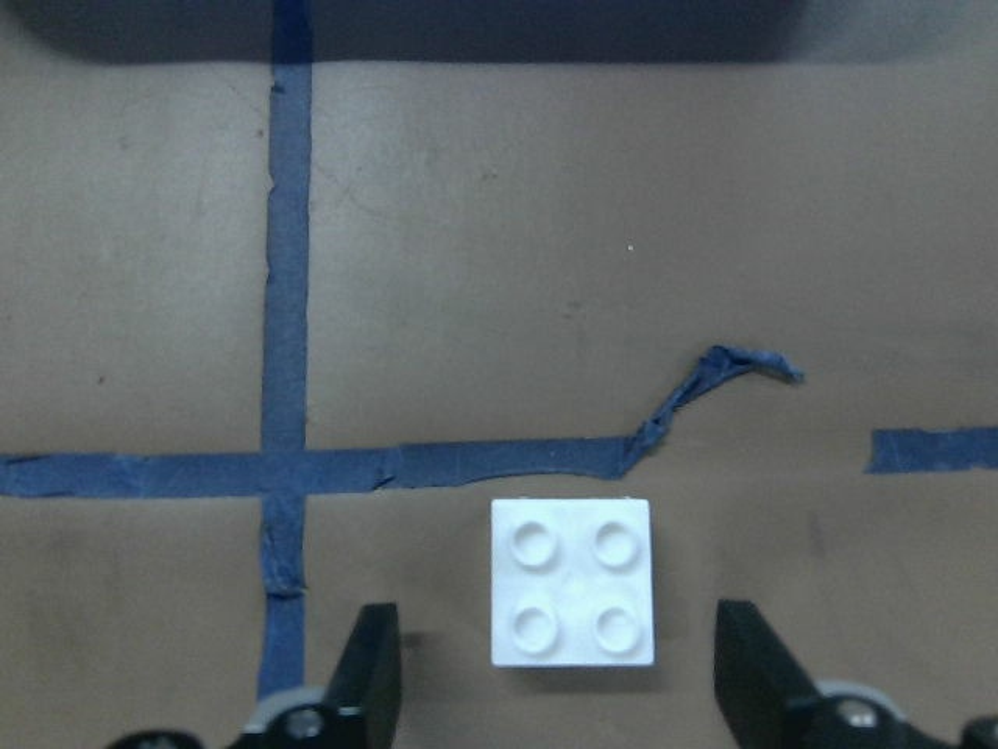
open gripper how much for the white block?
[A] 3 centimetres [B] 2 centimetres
A
